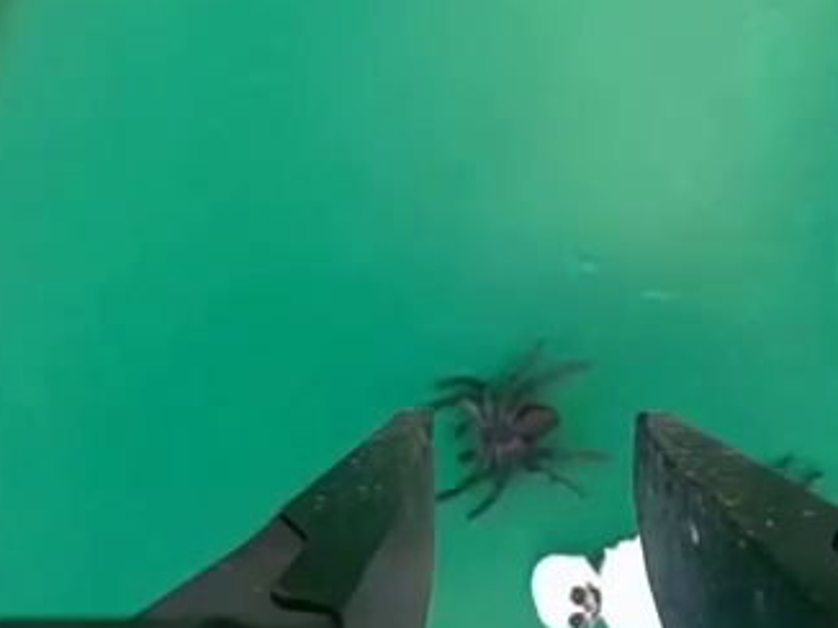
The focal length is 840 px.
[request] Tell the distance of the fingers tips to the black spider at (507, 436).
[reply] About 4 centimetres straight-line.
